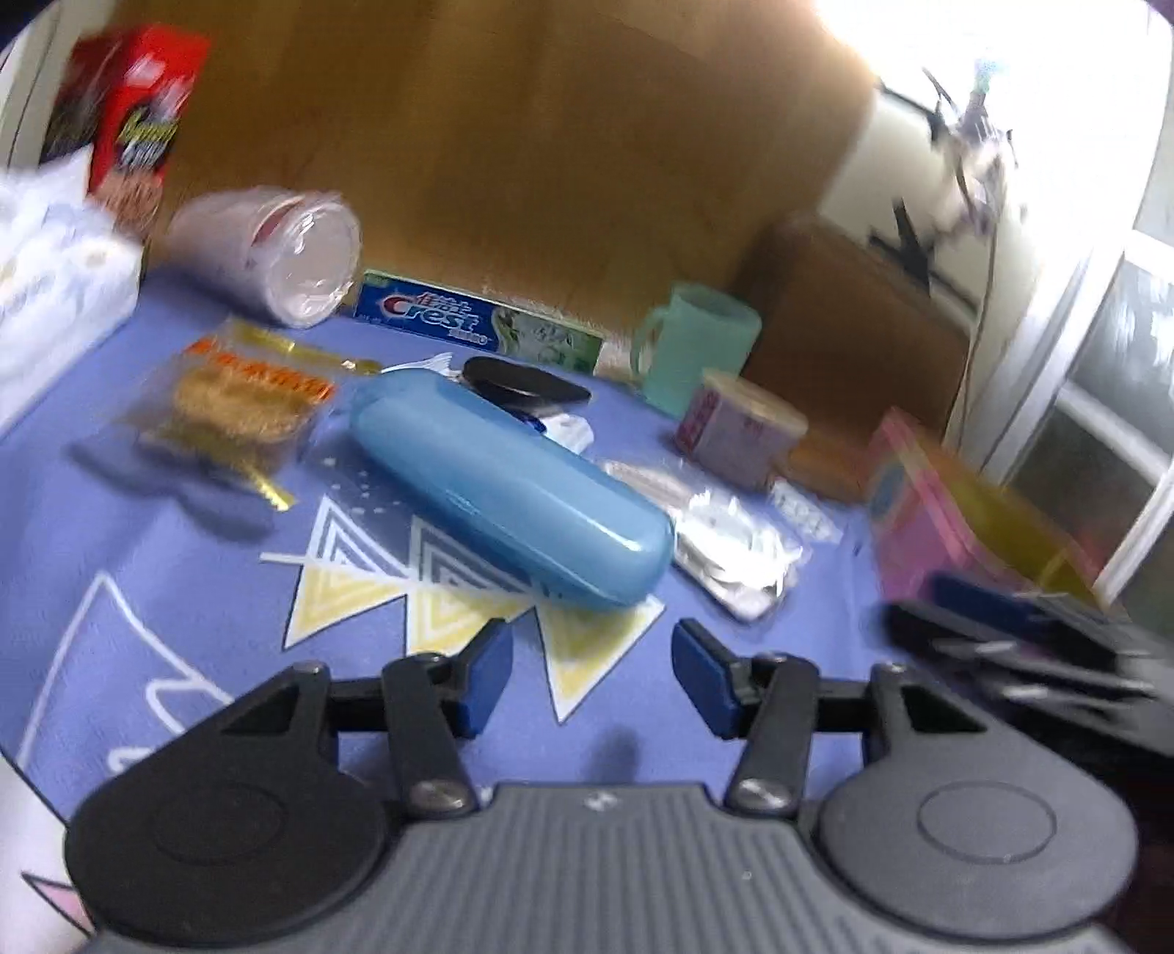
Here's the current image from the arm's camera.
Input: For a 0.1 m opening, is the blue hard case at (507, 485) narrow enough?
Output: Yep.
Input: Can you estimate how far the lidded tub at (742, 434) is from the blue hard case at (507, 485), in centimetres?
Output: 20.1 cm.
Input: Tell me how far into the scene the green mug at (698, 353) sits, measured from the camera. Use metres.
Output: 0.418 m.
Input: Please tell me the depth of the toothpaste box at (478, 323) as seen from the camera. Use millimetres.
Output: 396 mm.
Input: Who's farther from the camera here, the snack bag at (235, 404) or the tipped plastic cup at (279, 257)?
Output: The tipped plastic cup.
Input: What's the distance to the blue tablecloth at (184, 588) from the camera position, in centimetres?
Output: 12.6 cm.
